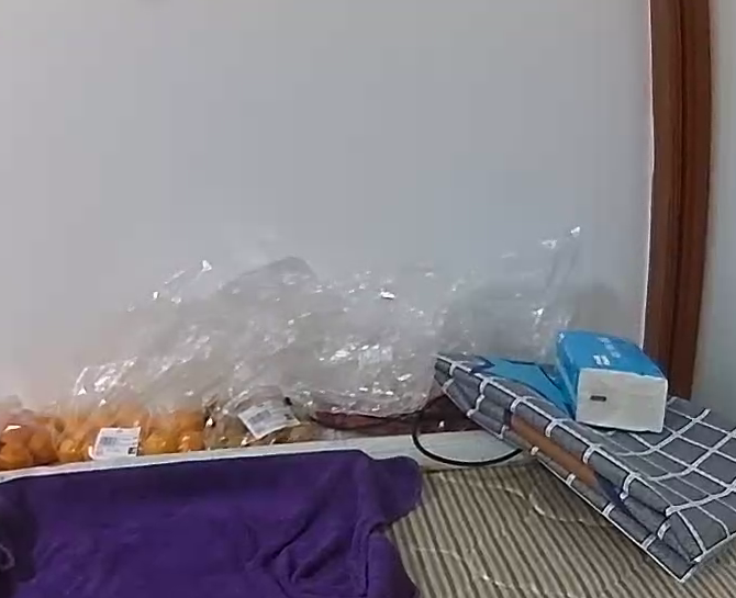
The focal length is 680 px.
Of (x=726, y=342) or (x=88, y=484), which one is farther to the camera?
(x=726, y=342)

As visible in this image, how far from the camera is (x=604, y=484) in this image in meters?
0.49

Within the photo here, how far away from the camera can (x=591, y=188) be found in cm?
78.0

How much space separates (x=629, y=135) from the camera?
2.528ft

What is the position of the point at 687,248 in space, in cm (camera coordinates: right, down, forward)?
(37.9, -8.0, 76.1)

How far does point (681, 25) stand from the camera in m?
0.70

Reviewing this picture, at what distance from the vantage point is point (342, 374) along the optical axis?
2.261 ft

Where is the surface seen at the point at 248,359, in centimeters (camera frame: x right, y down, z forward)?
(-12.6, 6.2, 71.2)

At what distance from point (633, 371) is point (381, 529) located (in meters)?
0.29

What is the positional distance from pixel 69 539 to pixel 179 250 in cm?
33.3

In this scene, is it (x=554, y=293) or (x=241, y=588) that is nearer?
(x=241, y=588)

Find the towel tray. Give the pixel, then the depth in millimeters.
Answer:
[174,562], 488 millimeters

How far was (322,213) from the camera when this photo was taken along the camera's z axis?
74.5cm

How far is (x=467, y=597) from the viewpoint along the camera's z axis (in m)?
0.44

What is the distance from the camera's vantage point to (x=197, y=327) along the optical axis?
0.73 meters

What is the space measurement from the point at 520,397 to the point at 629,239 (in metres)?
0.34

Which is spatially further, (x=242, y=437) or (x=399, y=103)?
(x=399, y=103)

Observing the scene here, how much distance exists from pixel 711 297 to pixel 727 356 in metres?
0.07
